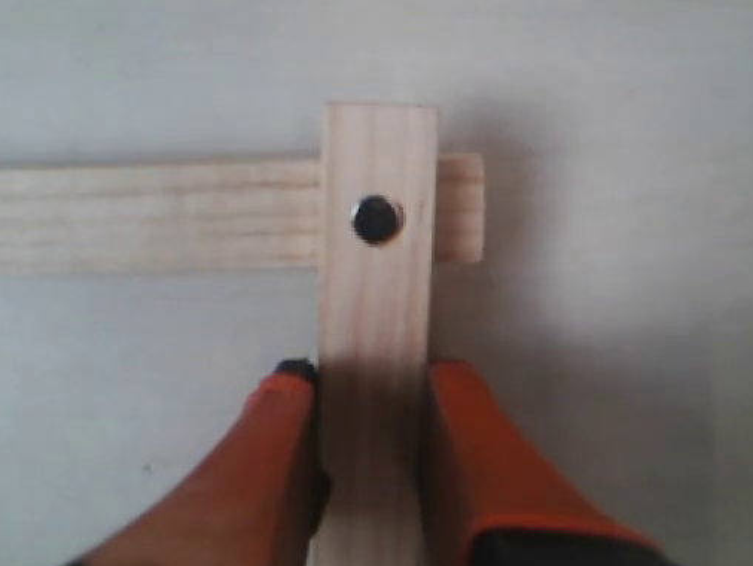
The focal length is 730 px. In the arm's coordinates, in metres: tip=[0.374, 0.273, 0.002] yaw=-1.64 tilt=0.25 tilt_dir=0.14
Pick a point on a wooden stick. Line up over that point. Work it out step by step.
Wooden stick: at (375, 282)
Where the gripper would land: (374, 413)
Error right in the image ≈ 0.000 m
Error up in the image ≈ 0.023 m
Image right, in the arm's axes = (cos(yaw), sin(yaw)) = (cos(-1.64), sin(-1.64)) = (-0.069, -0.998)
Image up, in the arm's axes = (-sin(yaw), cos(yaw)) = (0.998, -0.069)
Move = error right × image right + error up × image up = 0.000 × (-0.069, -0.998) + 0.023 × (0.998, -0.069) = (0.023, -0.002) m
Goal = tip + move = (0.374, 0.273) + (0.023, -0.002) = (0.397, 0.271) m
Length of the move = √(0.023² + (-0.002)²) = 0.023 m
Lined up before moving (within 0.02 m)? 0.023 ≥ 0.02, so no
